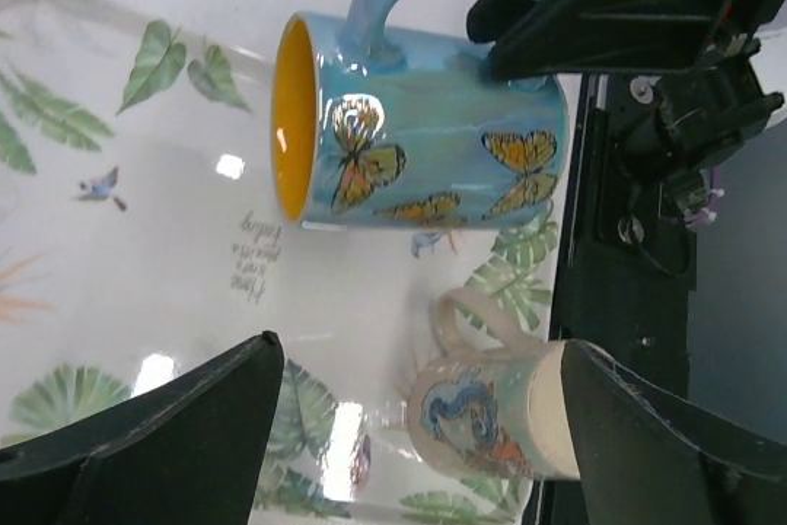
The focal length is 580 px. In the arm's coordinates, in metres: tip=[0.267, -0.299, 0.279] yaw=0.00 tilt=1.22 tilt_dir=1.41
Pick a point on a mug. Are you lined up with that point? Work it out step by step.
Mug: at (397, 133)
Going straight down, the gripper lands at: (279, 415)
Error right in the image ≈ 0.005 m
Error up in the image ≈ 0.087 m
Image right, in the arm's axes = (cos(yaw), sin(yaw)) = (cos(0.00), sin(0.00)) = (1.000, 0.000)
Image up, in the arm's axes = (-sin(yaw), cos(yaw)) = (0.000, 1.000)
Move = error right · image right + error up · image up = 0.005 · (1.000, 0.000) + 0.087 · (0.000, 1.000) = (0.005, 0.087) m
New position = tip + move = (0.267, -0.299) + (0.005, 0.087) = (0.272, -0.212) m
Length of the move = √(0.005² + 0.087²) = 0.087 m
Lined up (within 0.02 m)? 0.087 ≥ 0.02, so no
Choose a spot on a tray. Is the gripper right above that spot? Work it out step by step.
Tray: at (137, 248)
Going straight down, the gripper lands at: (279, 415)
Error right in the image ≈ -0.100 m
Error up in the image ≈ 0.101 m
Image right, in the arm's axes = (cos(yaw), sin(yaw)) = (cos(0.00), sin(0.00)) = (1.000, 0.000)
Image up, in the arm's axes = (-sin(yaw), cos(yaw)) = (0.000, 1.000)
Move = error right · image right + error up · image up = -0.100 · (1.000, 0.000) + 0.101 · (0.000, 1.000) = (-0.100, 0.101) m
New position = tip + move = (0.267, -0.299) + (-0.100, 0.101) = (0.167, -0.198) m
Length of the move = √((-0.100)² + 0.101²) = 0.142 m
Lined up (within 0.02 m)? 0.142 ≥ 0.02, so no
